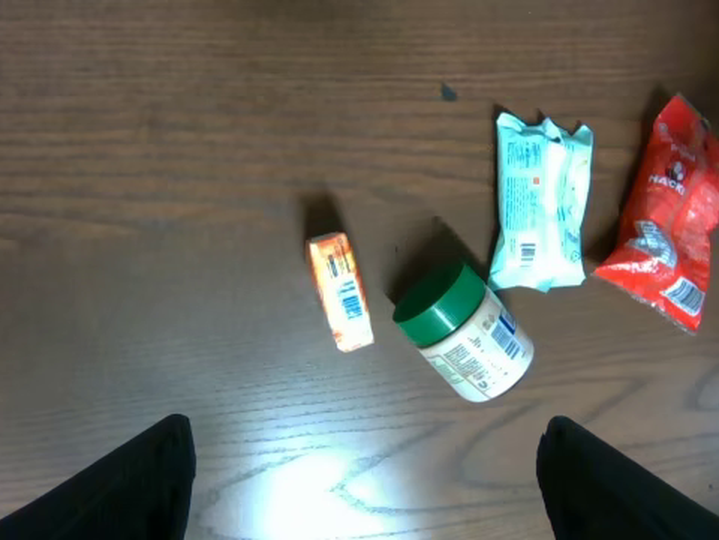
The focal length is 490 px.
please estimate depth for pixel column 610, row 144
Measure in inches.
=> Depth: 15.8 in.
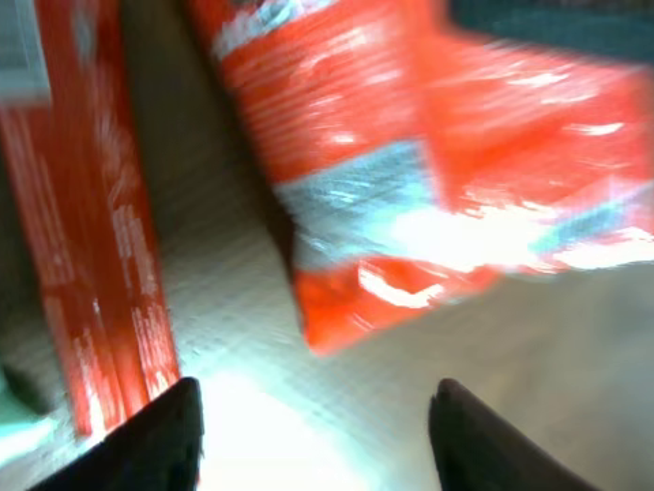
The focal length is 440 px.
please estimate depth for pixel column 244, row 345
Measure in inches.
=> Depth: 4.8 in.
